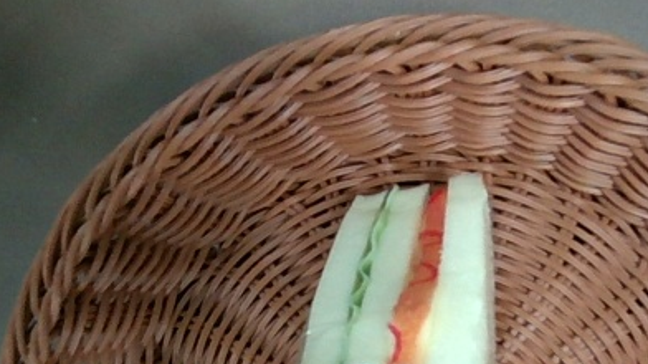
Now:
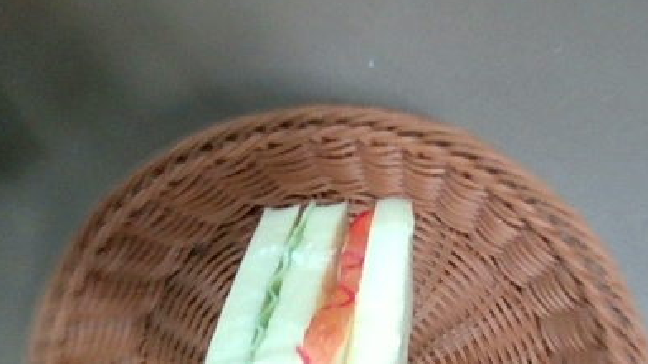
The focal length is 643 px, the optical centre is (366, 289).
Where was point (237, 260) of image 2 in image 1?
[277, 260]
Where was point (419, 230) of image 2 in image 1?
[527, 197]
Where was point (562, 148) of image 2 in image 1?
out of view
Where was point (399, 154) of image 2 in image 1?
[515, 83]
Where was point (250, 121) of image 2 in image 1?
[290, 50]
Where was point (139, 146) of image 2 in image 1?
[124, 112]
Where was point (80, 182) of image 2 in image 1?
[47, 170]
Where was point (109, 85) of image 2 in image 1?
[75, 30]
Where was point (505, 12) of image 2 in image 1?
out of view
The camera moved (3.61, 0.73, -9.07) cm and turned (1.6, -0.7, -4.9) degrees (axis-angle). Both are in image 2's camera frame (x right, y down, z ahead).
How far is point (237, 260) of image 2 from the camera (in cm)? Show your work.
In image 1: (277, 260)
Lens distortion: small
With the camera's turn undone = (277, 260) rotated by (-1.6, 0.7, 4.9) degrees = (287, 271)
Disparity in x = 287 - 237 = 50 px
Pixels from centre = 287 - 366 = -79 px
Depth = (focal length * move right - pixels from centre * move ahead) / disparity = (643 * 3.61 - (-79) * (-9.07)) / 50 = (2321.23 - 716.53) / 50 = 1604.7 / 50 = 32.1 cm
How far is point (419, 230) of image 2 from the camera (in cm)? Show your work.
In image 1: (527, 197)
Lens distortion: small
With the camera's turn undone = (527, 197) rotated by (-1.6, 0.7, 4.9) degrees = (541, 229)
Disparity in x = 541 - 419 = 122 px
Pixels from centre = 541 - 366 = 175 px
Depth = (focal length * move right - pixels from centre * move ahead) / disparity = (643 * 3.61 - 175 * (-9.07)) / 122 = (2321.23 - (-1587.25)) / 122 = 3908.48 / 122 = 32.0 cm
